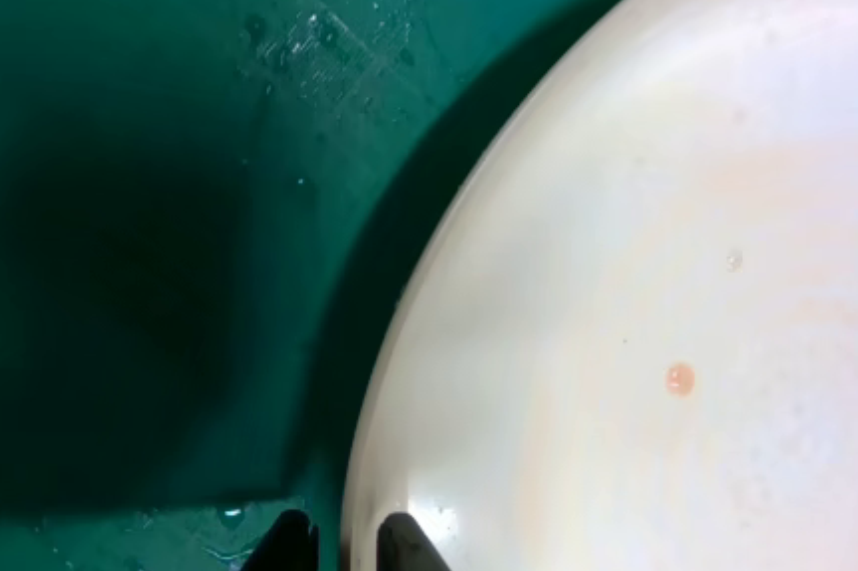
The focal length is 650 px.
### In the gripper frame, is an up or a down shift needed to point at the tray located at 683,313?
up

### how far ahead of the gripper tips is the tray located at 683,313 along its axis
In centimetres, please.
2.8 centimetres

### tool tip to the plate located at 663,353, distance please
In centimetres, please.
6.3 centimetres

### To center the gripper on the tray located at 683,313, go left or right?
right

